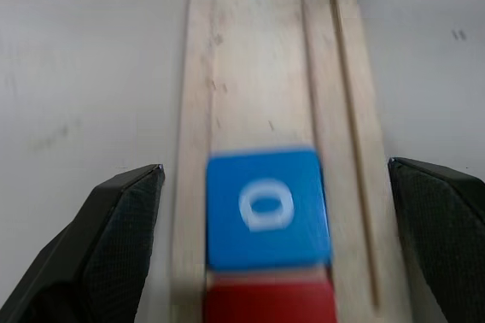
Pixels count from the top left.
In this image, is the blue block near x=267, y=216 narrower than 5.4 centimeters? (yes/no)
Yes.
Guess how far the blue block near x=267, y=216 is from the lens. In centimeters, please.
It's about 8.8 centimeters away.
